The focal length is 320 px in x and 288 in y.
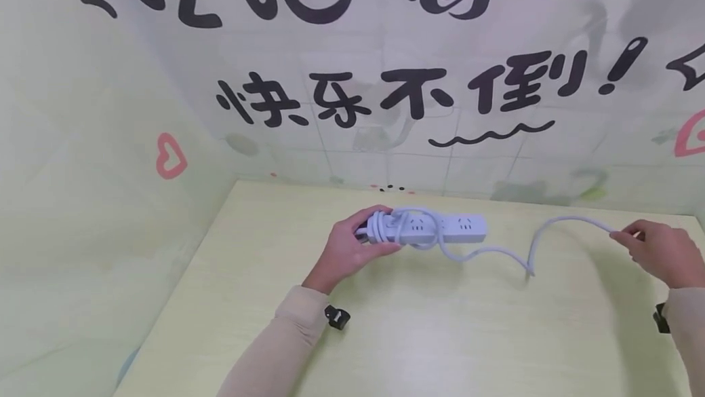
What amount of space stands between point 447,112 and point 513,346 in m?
0.423

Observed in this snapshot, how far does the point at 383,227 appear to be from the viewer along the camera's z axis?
47.1cm

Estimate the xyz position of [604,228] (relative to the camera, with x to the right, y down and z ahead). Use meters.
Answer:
(0.437, 0.056, 0.522)

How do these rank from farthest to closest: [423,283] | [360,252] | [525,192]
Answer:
[525,192] → [423,283] → [360,252]

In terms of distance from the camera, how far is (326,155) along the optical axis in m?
0.658

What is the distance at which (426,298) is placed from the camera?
0.554m

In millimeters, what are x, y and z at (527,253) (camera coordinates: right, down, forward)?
(337, 117, 590)

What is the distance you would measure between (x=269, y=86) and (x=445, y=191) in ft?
1.343

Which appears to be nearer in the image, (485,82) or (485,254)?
(485,82)

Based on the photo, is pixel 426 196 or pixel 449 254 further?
pixel 426 196

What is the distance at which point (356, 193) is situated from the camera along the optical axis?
754 mm

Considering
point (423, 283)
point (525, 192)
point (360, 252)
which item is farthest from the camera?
point (525, 192)

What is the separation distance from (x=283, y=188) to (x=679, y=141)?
0.741 meters

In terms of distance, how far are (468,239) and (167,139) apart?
19.87 inches

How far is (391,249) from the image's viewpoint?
46.1cm

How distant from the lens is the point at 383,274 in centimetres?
59.9

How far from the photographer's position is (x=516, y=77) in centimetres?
44.0

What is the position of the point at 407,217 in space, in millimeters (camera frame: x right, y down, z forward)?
(84, 31, 483)

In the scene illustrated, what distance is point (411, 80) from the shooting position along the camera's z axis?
0.476 m

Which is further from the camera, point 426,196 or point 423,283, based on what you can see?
point 426,196

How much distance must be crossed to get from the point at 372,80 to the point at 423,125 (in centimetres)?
11.8

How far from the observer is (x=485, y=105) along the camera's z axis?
0.488 meters

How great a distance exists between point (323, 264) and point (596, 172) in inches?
20.72
